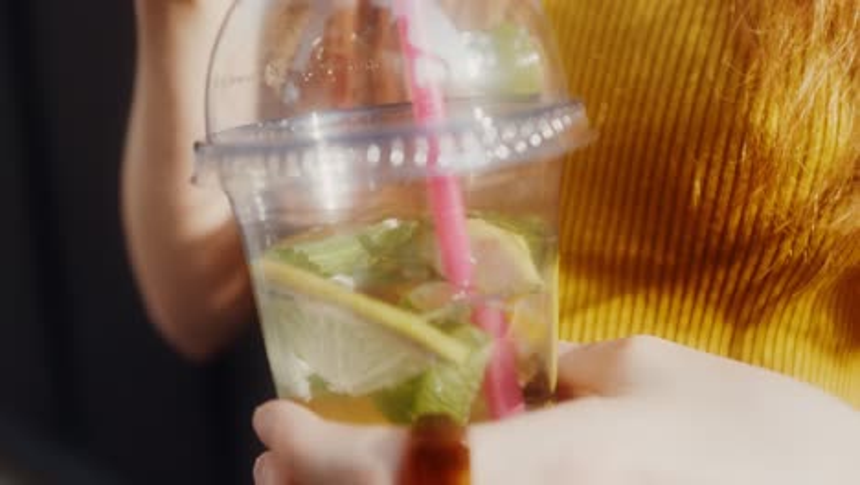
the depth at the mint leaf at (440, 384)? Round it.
The camera is 42cm from the mint leaf at (440, 384).
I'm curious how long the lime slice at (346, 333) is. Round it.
I'd say 5cm.
